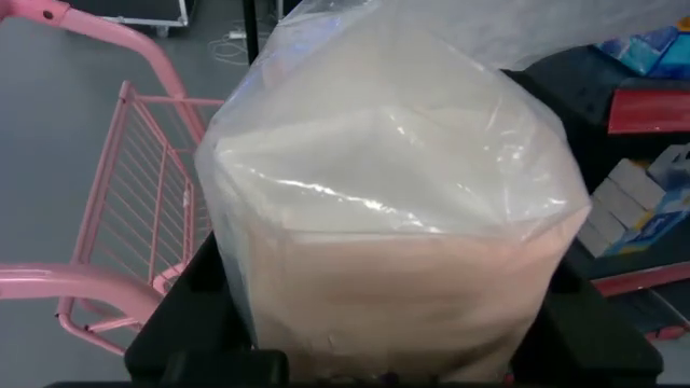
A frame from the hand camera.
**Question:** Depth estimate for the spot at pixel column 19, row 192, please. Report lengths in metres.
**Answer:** roughly 1.308m

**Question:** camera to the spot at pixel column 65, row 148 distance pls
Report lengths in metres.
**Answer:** roughly 1.474m

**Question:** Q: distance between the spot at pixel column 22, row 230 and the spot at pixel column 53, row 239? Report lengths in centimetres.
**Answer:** roughly 11.6cm

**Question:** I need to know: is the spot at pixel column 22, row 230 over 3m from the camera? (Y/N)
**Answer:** N

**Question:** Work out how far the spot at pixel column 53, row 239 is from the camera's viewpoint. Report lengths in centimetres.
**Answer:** roughly 121.0cm

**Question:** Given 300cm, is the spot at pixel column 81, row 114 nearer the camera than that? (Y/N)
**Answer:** Y

